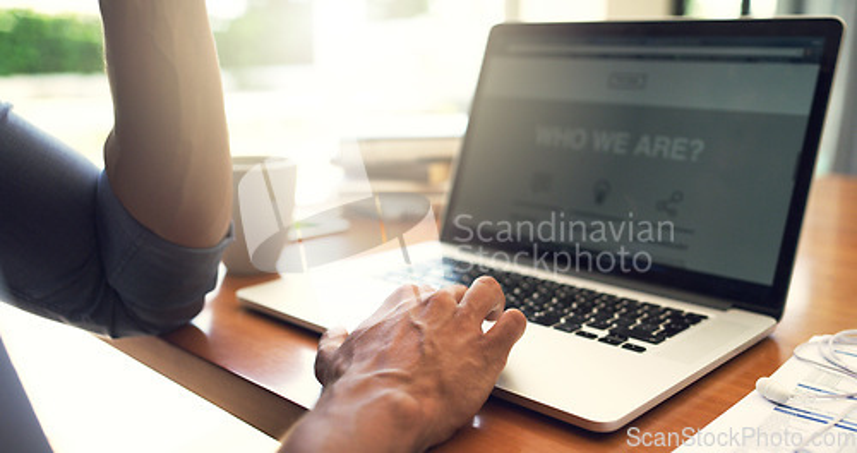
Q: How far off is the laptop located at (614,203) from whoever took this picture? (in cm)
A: I'd say 85.7 cm.
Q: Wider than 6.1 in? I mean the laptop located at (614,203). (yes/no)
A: yes
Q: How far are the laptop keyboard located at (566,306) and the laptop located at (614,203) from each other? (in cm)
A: I'd say 14.2 cm.
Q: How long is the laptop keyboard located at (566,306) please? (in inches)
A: It's 9.7 in long.
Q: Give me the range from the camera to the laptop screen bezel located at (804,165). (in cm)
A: 75.2 cm.
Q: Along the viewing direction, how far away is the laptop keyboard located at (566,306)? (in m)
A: Somewhere near 0.757 m.
